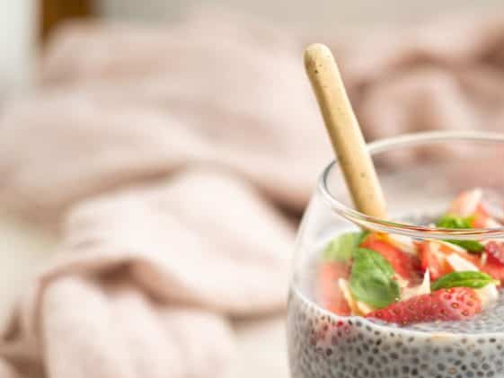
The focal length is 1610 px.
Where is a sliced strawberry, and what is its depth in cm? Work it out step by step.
Location: (432, 307)
Opposite edges: (368, 316), (481, 301)
Apparent span = sqrt((481 - 368)^2 + (316 - 301)^2) = 114 px
Actual span ≈ 2.9 cm
Depth = focal length * actual span / apparent span = 1610 * 2.9 / 114 = 41.0 cm
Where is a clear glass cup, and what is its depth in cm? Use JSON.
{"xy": [480, 372], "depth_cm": 40.5}
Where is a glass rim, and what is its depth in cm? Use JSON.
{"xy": [465, 232], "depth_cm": 40.1}
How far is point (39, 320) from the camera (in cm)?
51.6
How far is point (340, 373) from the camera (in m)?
0.416
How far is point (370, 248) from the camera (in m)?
0.418
